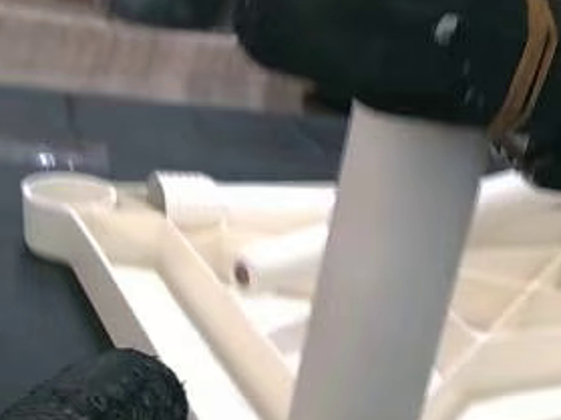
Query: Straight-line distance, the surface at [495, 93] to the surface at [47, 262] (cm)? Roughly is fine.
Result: Close to 38cm.
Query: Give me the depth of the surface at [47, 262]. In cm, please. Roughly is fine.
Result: Close to 50cm.
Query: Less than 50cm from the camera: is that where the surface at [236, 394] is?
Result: Yes
